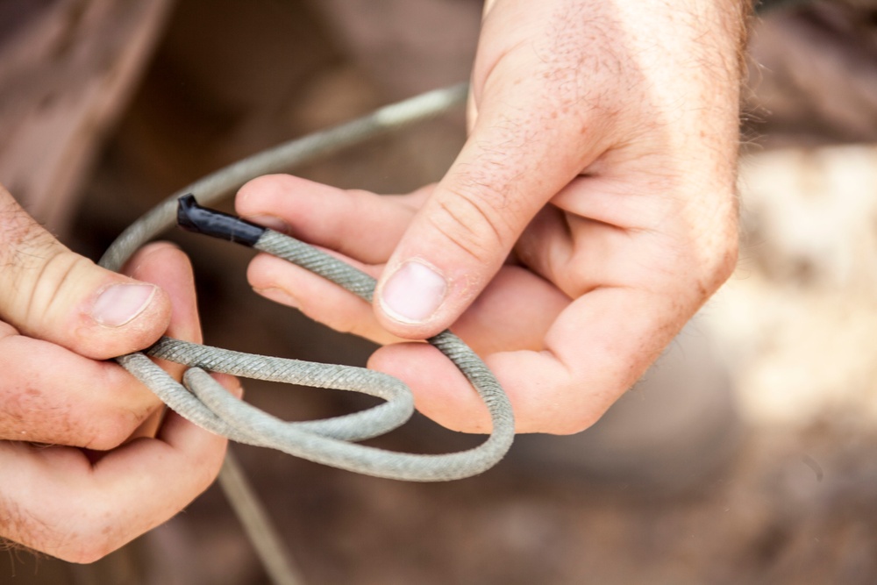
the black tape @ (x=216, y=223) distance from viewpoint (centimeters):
27
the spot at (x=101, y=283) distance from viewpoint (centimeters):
24
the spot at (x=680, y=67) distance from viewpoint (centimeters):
29
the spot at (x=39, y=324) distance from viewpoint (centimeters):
25
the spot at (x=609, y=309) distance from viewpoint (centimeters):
28
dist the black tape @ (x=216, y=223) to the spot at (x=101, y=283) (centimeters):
4
